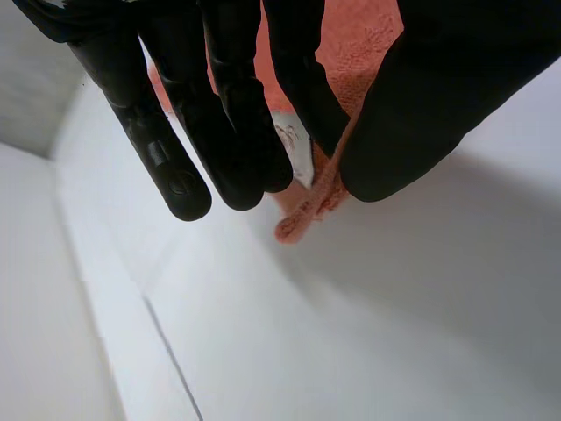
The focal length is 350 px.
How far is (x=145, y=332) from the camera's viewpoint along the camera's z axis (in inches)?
13.00

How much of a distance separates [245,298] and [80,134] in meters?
0.490

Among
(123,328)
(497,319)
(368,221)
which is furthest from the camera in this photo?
(123,328)

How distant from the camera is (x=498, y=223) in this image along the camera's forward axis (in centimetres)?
15.8

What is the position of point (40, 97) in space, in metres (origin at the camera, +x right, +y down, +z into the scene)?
(-0.451, -0.217, 0.639)

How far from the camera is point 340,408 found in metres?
0.191

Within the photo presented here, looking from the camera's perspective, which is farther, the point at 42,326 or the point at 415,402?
the point at 42,326

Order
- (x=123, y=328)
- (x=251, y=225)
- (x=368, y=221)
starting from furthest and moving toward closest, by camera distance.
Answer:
(x=123, y=328) > (x=251, y=225) > (x=368, y=221)

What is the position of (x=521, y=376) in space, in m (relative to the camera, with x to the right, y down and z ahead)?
(0.101, 0.069, 0.144)

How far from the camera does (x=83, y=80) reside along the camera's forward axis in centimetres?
64.3

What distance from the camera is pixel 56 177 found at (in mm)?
604

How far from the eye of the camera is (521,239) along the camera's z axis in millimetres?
151

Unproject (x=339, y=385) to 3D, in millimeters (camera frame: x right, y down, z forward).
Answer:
(33, 98, 194)

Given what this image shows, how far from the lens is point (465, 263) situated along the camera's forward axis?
0.538 ft

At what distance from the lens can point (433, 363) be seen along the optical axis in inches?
6.49

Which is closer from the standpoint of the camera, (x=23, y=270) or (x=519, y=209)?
(x=519, y=209)

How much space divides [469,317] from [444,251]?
33 mm

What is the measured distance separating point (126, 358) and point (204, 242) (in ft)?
0.501

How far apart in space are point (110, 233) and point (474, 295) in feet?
1.291

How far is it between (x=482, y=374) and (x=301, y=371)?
0.101 metres

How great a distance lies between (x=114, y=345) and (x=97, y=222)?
0.165 meters

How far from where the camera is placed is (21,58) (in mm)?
597

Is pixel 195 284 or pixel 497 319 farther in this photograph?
pixel 195 284
